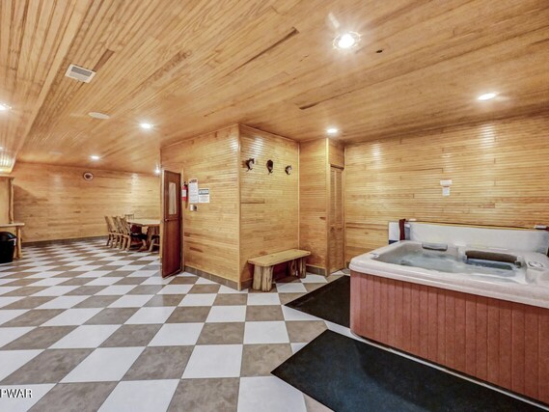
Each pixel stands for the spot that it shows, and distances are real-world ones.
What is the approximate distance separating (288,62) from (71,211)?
8529 mm

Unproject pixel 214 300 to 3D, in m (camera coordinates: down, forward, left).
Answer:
(1.22, 3.15, 0.78)

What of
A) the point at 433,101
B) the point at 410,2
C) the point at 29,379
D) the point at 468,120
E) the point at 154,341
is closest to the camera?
the point at 410,2

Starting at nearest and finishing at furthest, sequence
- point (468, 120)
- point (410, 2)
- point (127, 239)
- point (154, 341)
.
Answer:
point (410, 2) < point (154, 341) < point (468, 120) < point (127, 239)

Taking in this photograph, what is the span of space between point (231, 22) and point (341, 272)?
4.00 metres

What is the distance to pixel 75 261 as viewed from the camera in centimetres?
510

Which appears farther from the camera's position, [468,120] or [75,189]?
[75,189]

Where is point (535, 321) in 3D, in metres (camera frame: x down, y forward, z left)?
(0.75, 1.61, -1.68)

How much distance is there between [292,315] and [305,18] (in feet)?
8.85

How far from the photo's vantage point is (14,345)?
6.81ft

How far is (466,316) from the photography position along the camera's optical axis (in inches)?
71.8

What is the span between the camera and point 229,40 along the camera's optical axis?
5.56ft

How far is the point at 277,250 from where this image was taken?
13.3 ft

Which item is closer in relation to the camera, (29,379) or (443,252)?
(29,379)

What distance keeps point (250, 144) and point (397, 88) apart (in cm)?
197

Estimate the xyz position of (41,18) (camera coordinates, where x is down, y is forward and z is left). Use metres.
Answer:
(-1.15, 1.48, 1.44)

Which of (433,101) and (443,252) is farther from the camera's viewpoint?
(443,252)

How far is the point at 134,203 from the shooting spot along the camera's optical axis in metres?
8.74

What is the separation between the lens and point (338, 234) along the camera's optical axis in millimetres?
4492

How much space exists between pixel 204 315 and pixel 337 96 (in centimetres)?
280

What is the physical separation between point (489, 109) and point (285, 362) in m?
3.61

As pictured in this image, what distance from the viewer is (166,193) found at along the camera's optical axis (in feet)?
13.5

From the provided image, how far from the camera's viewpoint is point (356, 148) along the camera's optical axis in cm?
455
